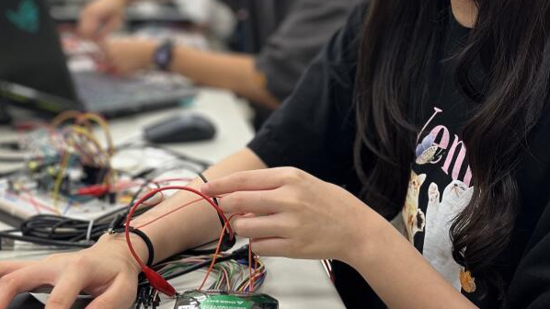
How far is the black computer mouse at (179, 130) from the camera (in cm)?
124.6
